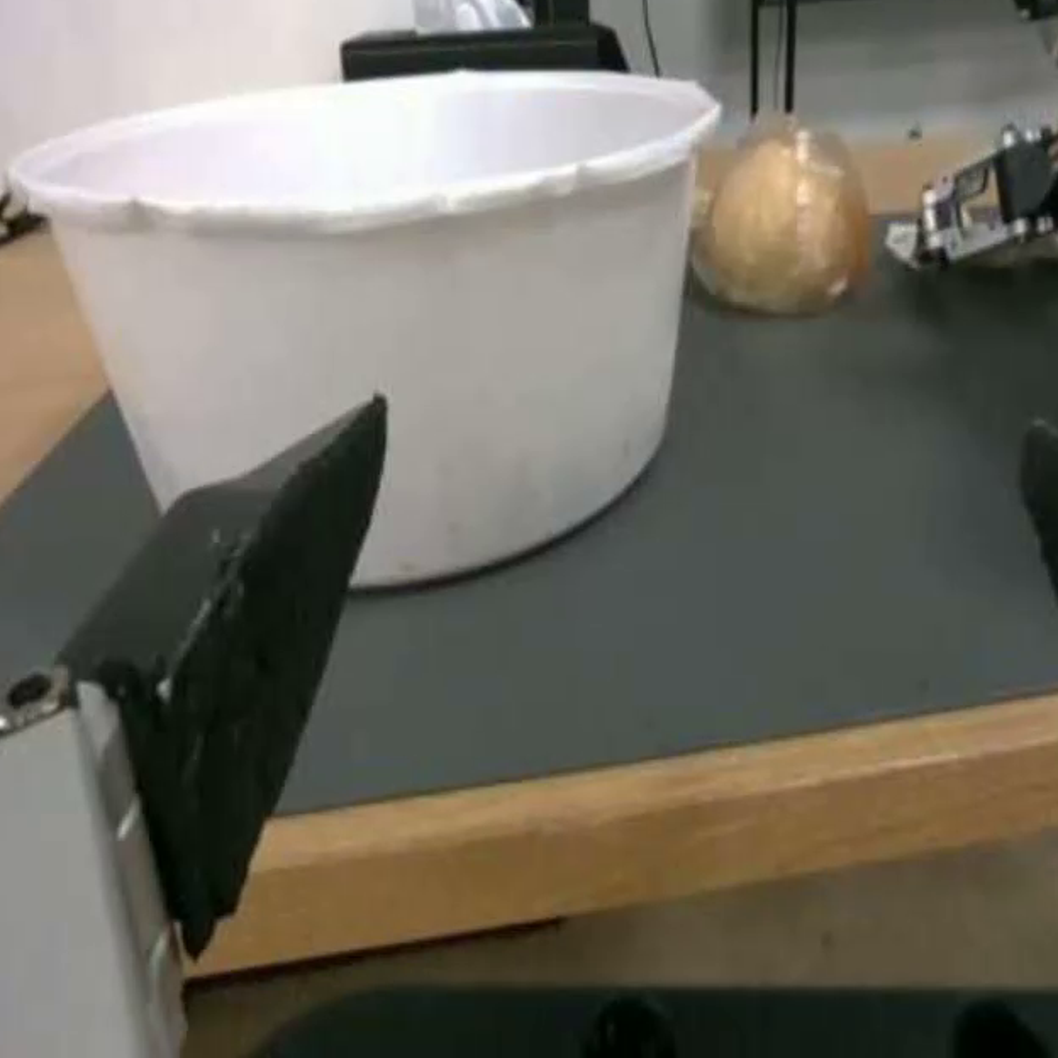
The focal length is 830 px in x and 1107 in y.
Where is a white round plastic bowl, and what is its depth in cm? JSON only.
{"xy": [460, 246], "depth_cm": 19.6}
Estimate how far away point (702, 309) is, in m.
0.412
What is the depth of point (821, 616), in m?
0.223
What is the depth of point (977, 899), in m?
1.110
